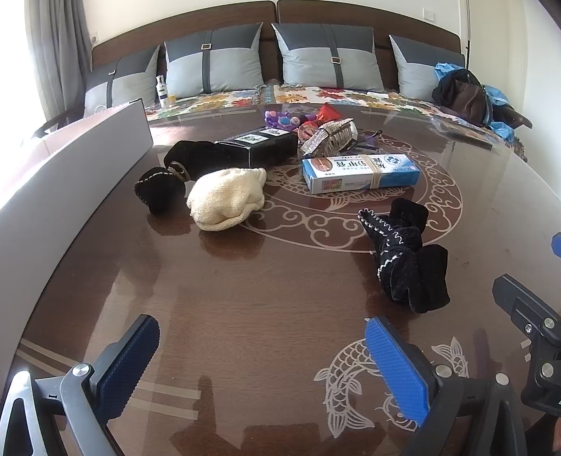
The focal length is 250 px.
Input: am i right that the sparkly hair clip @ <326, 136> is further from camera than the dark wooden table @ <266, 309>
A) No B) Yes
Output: B
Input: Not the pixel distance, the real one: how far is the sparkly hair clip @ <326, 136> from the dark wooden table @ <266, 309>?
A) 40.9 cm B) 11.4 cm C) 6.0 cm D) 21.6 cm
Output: D
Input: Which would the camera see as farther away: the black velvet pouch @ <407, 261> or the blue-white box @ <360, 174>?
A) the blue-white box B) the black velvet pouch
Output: A
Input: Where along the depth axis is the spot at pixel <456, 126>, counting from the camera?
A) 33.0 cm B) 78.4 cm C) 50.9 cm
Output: C
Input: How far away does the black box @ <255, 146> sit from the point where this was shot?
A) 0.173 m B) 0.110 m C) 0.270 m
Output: C
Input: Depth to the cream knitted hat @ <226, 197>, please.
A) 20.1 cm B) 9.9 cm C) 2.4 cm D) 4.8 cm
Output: A
